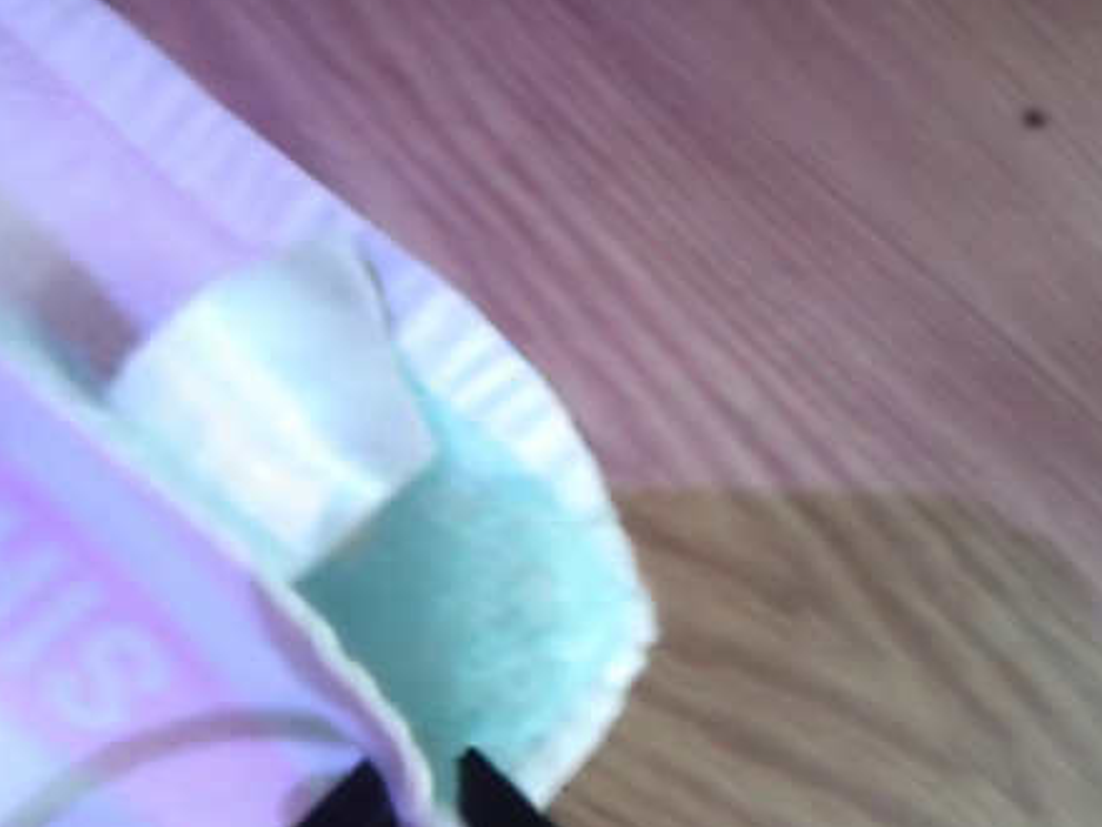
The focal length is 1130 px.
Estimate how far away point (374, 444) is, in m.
0.15
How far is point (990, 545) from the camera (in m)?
0.17
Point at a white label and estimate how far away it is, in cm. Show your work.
Pixel: (279, 404)
Edges: (200, 477), (386, 316)
Size in the image = √((386 − 200)² + (477 − 316)²) = 246 px
Real size ≈ 3.5 cm
Distance from the camera = focal length × real size / size in the image = 1130 × 3.5 / 246 = 16.1 cm
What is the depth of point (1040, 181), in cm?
18.1
